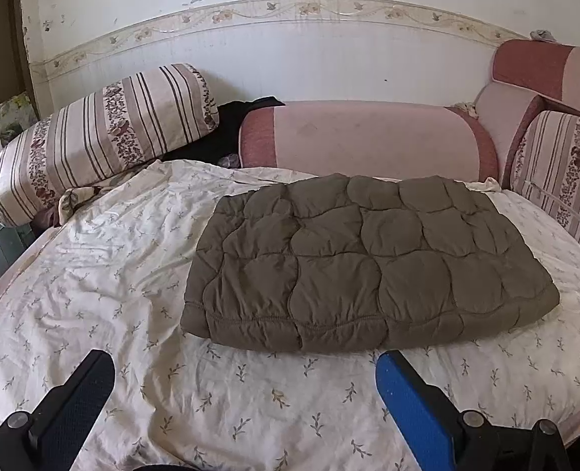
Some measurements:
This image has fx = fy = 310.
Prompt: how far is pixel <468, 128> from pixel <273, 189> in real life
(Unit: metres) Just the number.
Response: 0.751

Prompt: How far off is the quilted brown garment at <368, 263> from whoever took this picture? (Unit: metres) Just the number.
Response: 0.364

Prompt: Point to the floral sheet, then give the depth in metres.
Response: <147, 338>, 0.339 meters

